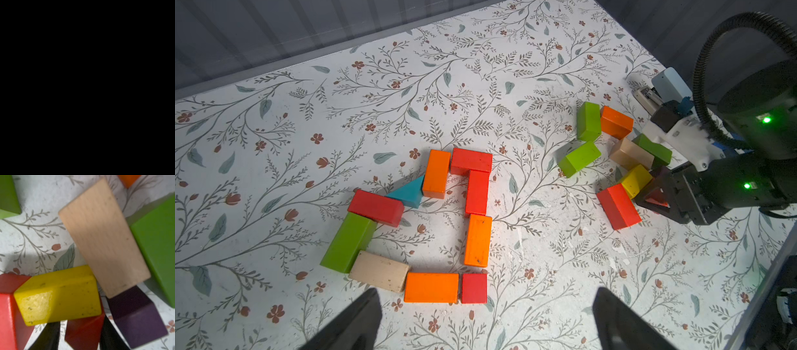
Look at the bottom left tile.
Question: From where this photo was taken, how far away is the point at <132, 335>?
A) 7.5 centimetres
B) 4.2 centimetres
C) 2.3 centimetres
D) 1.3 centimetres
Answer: A)

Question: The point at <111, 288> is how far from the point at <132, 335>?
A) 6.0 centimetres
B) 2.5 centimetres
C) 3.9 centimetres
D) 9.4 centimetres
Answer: C)

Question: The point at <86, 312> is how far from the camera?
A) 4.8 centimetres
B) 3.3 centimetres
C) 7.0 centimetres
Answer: C)

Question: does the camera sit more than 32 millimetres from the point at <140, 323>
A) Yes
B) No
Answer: A)

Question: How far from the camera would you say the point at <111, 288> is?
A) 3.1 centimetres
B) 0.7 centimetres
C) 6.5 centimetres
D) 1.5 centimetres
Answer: C)

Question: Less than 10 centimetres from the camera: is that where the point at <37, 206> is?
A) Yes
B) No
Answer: A)

